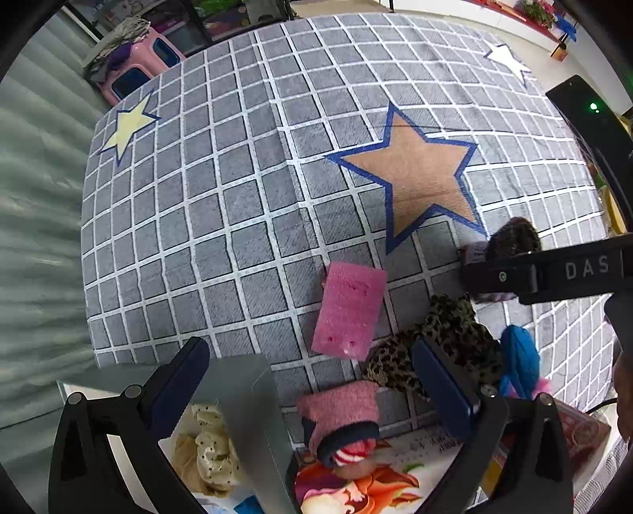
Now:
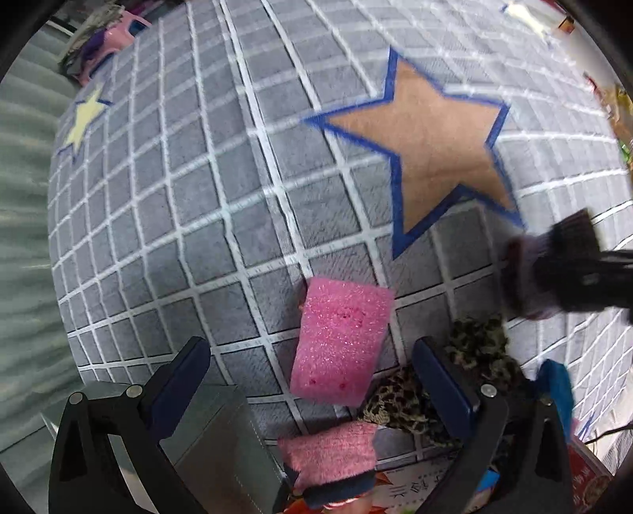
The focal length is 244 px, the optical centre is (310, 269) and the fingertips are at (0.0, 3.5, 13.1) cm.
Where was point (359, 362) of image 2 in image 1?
[363, 327]
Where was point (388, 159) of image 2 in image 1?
[384, 187]
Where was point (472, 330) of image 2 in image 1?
[445, 301]
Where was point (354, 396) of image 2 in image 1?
[360, 352]
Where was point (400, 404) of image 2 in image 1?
[395, 364]
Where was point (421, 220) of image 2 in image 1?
[406, 228]
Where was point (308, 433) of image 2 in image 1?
[322, 391]
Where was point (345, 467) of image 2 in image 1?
[355, 413]
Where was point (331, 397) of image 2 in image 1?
[343, 352]
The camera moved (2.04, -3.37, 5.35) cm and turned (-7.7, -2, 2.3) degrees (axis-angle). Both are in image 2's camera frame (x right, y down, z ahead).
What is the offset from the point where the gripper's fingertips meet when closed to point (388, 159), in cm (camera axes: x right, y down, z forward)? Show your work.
Match in image 1: (384, 187)
Lens distortion: too large to triangulate
Estimated depth: about 12.5 cm
Right of the camera: about 4.5 cm
Down from the camera: about -6.3 cm
From the fingertips = (right, down, depth) - fingertips = (4.5, -6.3, 12.5) - (0.0, 3.5, 13.1) = (4.5, -9.8, -0.6) cm
Would the fingertips close on that exact spot? no
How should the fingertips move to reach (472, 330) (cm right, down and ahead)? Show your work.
Match in image 1: (445, 301)
Lens distortion: too large to triangulate
Estimated depth: about 11.8 cm
Right of the camera: about 9.6 cm
Down from the camera: about 3.6 cm
From the fingertips = (right, down, depth) - fingertips = (9.6, 3.6, 11.8) - (0.0, 3.5, 13.1) = (9.6, 0.1, -1.3) cm
Would the fingertips close on that exact spot? no
